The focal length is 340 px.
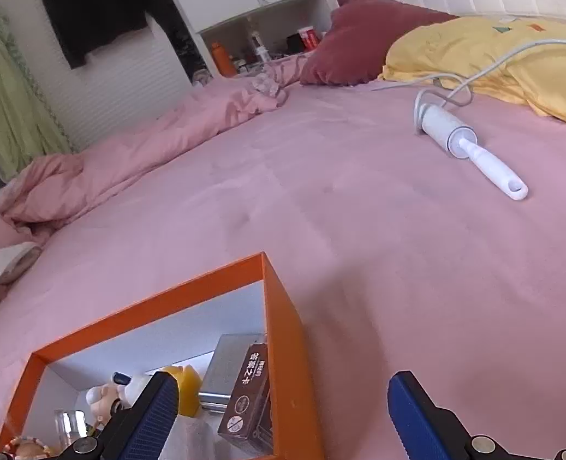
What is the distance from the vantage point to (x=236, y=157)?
2.087 ft

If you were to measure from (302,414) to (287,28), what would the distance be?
1.866 m

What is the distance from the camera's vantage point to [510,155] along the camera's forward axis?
30.1cm

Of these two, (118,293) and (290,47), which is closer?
(118,293)

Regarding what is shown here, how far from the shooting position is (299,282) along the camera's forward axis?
0.265 m

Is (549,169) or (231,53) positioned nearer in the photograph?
(549,169)

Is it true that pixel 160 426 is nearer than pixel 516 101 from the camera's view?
Yes

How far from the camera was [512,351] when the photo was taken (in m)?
0.143

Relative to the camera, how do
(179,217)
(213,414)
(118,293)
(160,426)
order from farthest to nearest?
(179,217), (118,293), (213,414), (160,426)

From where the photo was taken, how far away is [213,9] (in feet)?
4.160

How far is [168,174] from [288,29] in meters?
1.280

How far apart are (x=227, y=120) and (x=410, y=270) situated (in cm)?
80.0

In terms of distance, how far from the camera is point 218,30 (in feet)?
4.632

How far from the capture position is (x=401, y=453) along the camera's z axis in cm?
12.6

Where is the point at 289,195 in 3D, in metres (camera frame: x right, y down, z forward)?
(0.008, -0.043, 0.409)

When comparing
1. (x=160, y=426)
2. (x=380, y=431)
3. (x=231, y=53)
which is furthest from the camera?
(x=231, y=53)

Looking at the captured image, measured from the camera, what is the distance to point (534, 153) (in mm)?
288

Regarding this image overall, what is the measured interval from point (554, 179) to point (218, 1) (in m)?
1.521

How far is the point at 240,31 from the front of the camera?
58.31 inches

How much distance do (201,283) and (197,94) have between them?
1.046m

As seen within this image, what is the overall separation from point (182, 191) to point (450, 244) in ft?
1.639

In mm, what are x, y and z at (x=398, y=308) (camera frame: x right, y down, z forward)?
(75, 49, 203)

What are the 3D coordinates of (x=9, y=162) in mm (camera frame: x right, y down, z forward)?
(-1165, -353, 1080)
